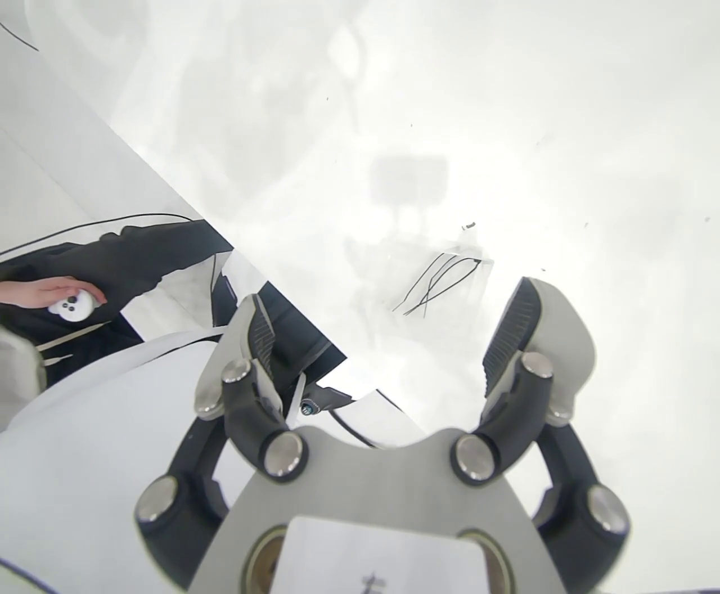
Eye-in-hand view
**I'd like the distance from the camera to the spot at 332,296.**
approximately 28.9 cm

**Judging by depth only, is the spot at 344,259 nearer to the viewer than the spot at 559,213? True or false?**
false

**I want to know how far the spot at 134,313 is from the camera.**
approximately 136.5 cm

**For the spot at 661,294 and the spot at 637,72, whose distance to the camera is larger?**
the spot at 661,294

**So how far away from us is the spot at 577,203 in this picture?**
approximately 20.5 cm

